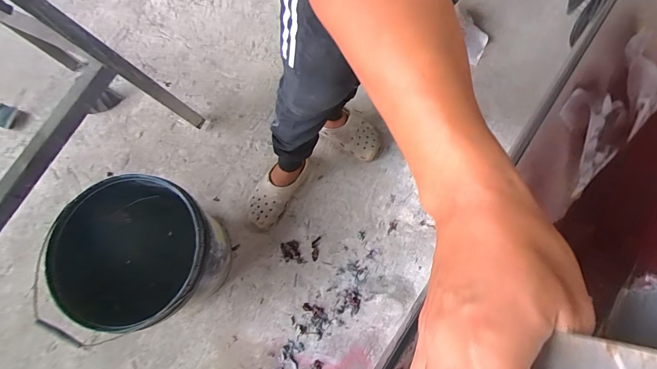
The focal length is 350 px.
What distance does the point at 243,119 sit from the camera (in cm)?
111.8

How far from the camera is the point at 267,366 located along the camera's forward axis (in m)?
0.915

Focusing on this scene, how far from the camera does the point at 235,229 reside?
101.8cm

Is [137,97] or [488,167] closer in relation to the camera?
[488,167]

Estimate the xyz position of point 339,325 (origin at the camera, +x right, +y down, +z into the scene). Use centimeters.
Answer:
(2.9, 37.7, 94.6)

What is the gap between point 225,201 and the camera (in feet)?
3.413

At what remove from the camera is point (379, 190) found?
1.048 m

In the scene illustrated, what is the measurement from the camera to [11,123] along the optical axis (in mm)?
1061

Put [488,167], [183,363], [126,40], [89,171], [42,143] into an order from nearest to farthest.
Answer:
[488,167]
[42,143]
[183,363]
[89,171]
[126,40]

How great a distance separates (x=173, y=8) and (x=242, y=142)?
0.588m

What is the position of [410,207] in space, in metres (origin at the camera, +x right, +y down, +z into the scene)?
(0.240, 0.068, 1.035)

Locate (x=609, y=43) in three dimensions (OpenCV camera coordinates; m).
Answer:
(0.582, -0.293, 0.735)

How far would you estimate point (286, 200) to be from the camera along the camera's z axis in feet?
3.274

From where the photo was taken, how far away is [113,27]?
119.9 centimetres

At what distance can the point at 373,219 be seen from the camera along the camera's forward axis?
1.023 m

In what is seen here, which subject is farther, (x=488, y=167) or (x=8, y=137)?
(x=8, y=137)

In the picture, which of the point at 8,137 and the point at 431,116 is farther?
the point at 8,137

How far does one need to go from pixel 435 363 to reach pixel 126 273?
798 millimetres

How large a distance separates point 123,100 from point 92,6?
443 millimetres

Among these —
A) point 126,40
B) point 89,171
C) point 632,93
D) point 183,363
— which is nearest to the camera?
point 632,93

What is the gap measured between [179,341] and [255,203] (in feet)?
1.342

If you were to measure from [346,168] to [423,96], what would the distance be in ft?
2.810

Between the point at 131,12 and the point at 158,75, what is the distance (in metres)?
0.309
